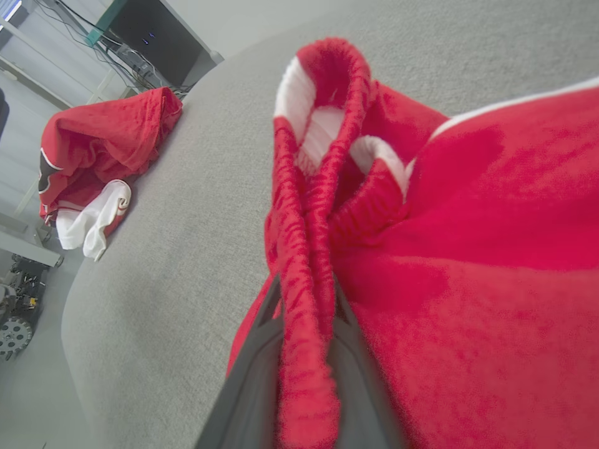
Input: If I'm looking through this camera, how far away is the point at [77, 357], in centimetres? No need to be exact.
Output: about 29 cm
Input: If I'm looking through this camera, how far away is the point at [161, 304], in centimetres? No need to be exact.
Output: about 23 cm
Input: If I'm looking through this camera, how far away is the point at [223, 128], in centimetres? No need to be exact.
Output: about 31 cm
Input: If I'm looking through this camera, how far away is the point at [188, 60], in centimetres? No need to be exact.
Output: about 211 cm
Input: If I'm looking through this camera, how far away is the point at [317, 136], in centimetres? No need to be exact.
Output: about 11 cm
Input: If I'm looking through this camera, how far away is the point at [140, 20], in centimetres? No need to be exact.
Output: about 185 cm
